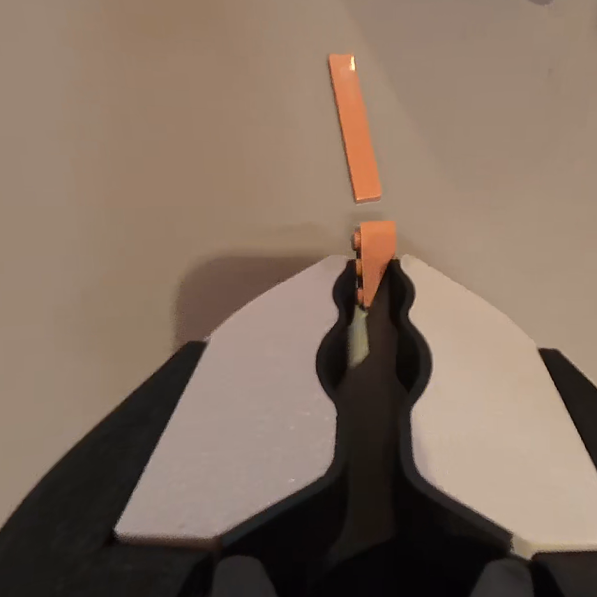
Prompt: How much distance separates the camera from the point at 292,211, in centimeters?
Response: approximately 15.3 centimeters

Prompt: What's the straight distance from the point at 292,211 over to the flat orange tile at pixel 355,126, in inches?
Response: approximately 1.3 inches

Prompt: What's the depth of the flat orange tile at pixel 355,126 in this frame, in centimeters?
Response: approximately 15.4 centimeters

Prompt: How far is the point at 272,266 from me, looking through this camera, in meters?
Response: approximately 0.150 meters

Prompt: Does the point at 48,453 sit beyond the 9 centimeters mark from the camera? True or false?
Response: true

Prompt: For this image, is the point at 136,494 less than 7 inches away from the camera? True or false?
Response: true

